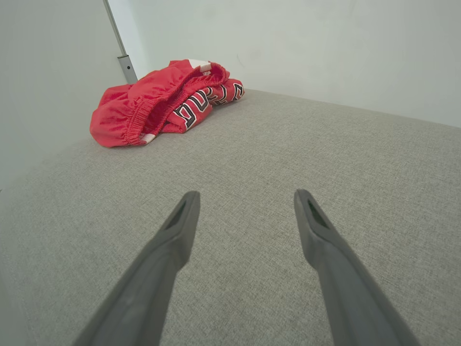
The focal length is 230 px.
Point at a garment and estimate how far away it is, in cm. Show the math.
Pixel: (147, 108)
Edges: (91, 134), (228, 74)
Apparent span = √((228 - 91)² + (134 - 74)²) = 150 px
Physical span ≈ 23.0 cm
Depth = focal length · physical span / apparent span = 230 · 23.0 / 150 = 35.3 cm
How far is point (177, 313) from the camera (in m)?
0.156
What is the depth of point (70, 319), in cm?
16.1
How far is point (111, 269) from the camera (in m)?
0.191
